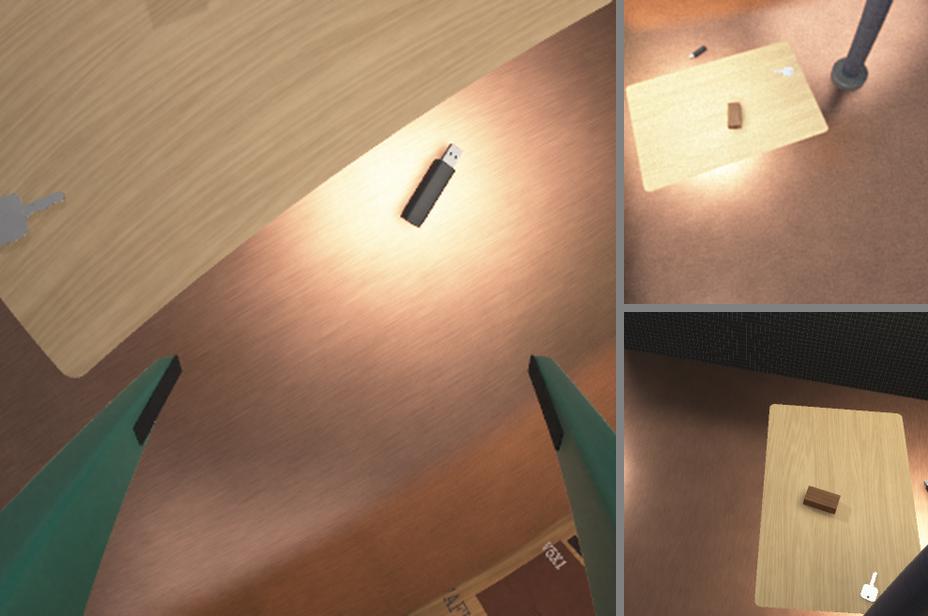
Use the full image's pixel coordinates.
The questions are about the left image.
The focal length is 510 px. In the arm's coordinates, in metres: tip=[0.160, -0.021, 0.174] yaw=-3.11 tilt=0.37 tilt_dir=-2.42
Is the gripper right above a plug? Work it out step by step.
Plug: at (432, 187)
Going straight down, the gripper lands at: (283, 248)
Gap right in the picture ≈ 0.082 m
Gap up in the picture ≈ 0.031 m
Picture right, in the arm's axes = (cos(yaw), sin(yaw)) = (cos(-3.11), sin(-3.11)) = (-1.000, -0.032)
Picture up, in the arm's axes = (-sin(yaw), cos(yaw)) = (0.032, -1.000)
Move = gap right × picture right + gap up × picture up = 0.082 × (-1.000, -0.032) + 0.031 × (0.032, -1.000) = (-0.081, -0.034) m
Target = tip + move = (0.160, -0.021) + (-0.081, -0.034) = (0.079, -0.055) m
Distance to move = √((-0.081)² + (-0.034)²) = 0.088 m
Lined up (within 0.02 m)? 0.088 ≥ 0.02, so no
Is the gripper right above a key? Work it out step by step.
Key: at (14, 216)
Going straight down, the gripper lands at: (283, 248)
Gap right in the picture ≈ -0.152 m
Gap up in the picture ≈ 0.033 m
Picture right, in the arm's axes = (cos(yaw), sin(yaw)) = (cos(-3.11), sin(-3.11)) = (-1.000, -0.032)
Picture up, in the arm's axes = (-sin(yaw), cos(yaw)) = (0.032, -1.000)
Move = gap right × picture right + gap up × picture up = -0.152 × (-1.000, -0.032) + 0.033 × (0.032, -1.000) = (0.153, -0.028) m
Target = tip + move = (0.160, -0.021) + (0.153, -0.028) = (0.313, -0.049) m
Distance to move = √(0.153² + (-0.028)²) = 0.156 m
Lined up (within 0.02 m)? 0.156 ≥ 0.02, so no
